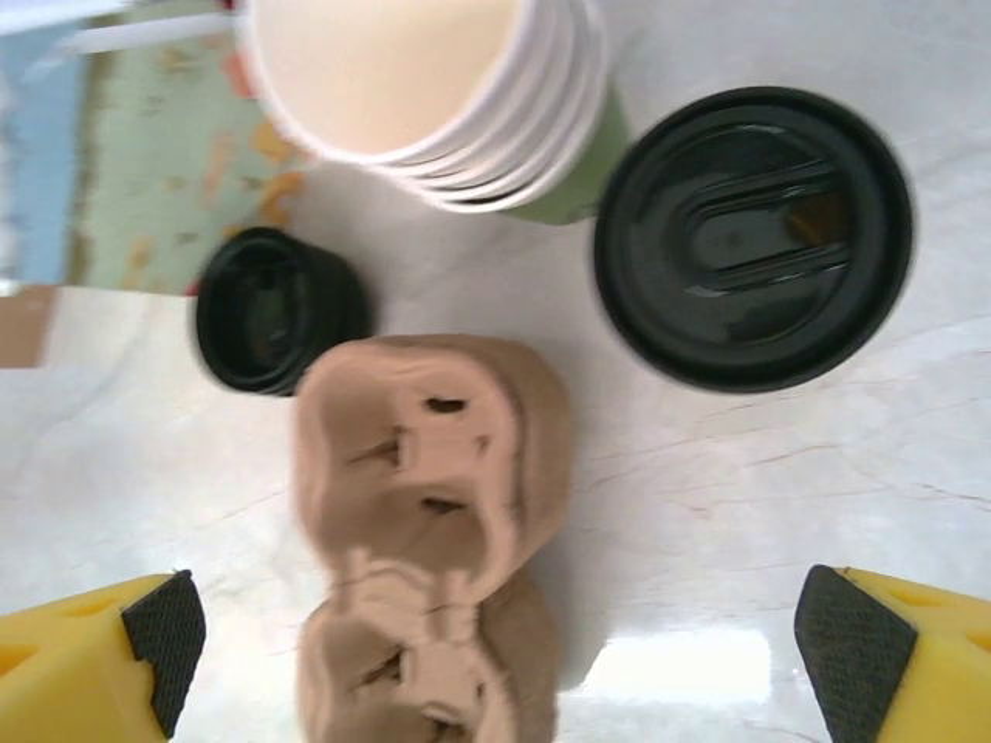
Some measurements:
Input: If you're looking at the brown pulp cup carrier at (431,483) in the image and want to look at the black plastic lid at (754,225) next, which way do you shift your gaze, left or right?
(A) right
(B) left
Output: (A)
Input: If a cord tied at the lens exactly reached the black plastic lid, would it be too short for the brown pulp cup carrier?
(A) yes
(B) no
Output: (A)
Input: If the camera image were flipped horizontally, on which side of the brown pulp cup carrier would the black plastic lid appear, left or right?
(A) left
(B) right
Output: (A)
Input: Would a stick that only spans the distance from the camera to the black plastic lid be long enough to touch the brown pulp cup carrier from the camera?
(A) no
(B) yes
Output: (A)
